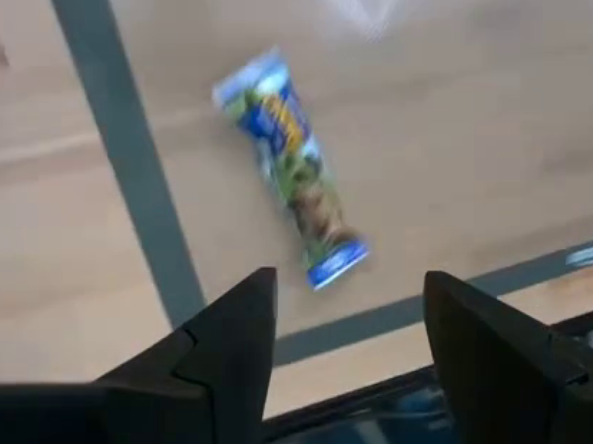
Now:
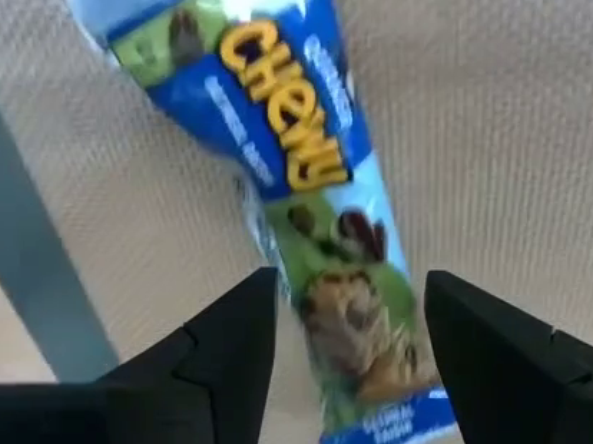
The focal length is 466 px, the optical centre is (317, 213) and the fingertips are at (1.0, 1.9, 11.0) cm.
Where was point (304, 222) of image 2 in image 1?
[289, 163]
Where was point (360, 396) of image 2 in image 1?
[322, 240]
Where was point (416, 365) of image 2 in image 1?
[342, 220]
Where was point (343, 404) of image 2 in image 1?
[314, 244]
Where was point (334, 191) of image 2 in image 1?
[302, 147]
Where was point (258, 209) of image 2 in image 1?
[270, 162]
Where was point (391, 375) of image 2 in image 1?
[333, 227]
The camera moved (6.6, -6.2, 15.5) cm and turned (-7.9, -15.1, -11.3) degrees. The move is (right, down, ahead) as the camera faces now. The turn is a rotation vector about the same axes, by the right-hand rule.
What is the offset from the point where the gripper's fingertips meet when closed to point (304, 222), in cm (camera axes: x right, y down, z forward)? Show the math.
In image 1: (289, 163)
Lens distortion: small
Corrected for the turn = (289, 163) rotated by (7.9, 15.1, 11.3) degrees = (431, 102)
Disparity in x = 431 - 304 = 127 px
Pixels from centre = 431 - 317 = 114 px
Depth = (focal length × move right - pixels from centre × move ahead) / disparity = (466 × 6.6 - 114 × 15.5) / 127 = (3075.6 - 1767) / 127 = 1308.6 / 127 = 10.3 cm
Right of the camera = (x - centre x) × depth / focal length = (304 - 317) × 10.3 / 466 = -0.3 cm
Down from the camera = (y - centre y) × depth / focal length = (222 - 213) × 10.3 / 466 = 0.2 cm
Offset = (right, down, depth) - fingertips = (-0.3, 0.2, 10.3) - (1.0, 1.9, 11.0) = (-1.3, -1.7, -0.7) cm
Would the fingertips close on that exact spot? no
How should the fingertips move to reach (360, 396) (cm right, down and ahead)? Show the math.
In image 1: (322, 240)
Lens distortion: small
Corrected for the turn = (322, 240) rotated by (7.9, 15.1, 11.3) degrees = (448, 188)
Disparity in y = 188 - 396 = -208 px
Pixels from centre = 188 - 213 = -25 px
Depth = (focal length × move down - pixels from centre × move ahead) / disparity = (466 × (-6.2) - (-25) × 15.5) / (-208) = (-2889.2 - (-387.5)) / (-208) = -2501.7 / (-208) = 12.0 cm
Right of the camera = (x - centre x) × depth / focal length = (360 - 317) × 12.0 / 466 = 1.1 cm
Down from the camera = (y - centre y) × depth / focal length = (396 - 213) × 12.0 / 466 = 4.7 cm
Offset = (right, down, depth) - fingertips = (1.1, 4.7, 12.0) - (1.0, 1.9, 11.0) = (0.1, 2.8, 1.0) cm
Would the fingertips close on that exact spot? no
